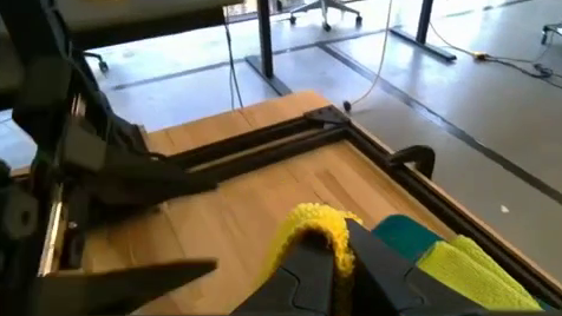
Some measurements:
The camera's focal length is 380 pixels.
How far are pixel column 232, row 125 and pixel column 489, row 30 from each other (centimetres)?
Answer:
353.7 cm.
Is distance camera to pixel column 206, row 105 smaller than 200 cm?
Answer:
No.
For pixel column 74, row 112 and pixel column 152, row 237, which is farther from the camera?
Answer:
Pixel column 152, row 237.
Does the camera see pixel column 309, row 274 from a shorter distance than pixel column 489, row 30?
Answer:
Yes.
Which is nearer to us in this shot, pixel column 317, row 256 or pixel column 232, row 125?
Answer:
Pixel column 317, row 256.
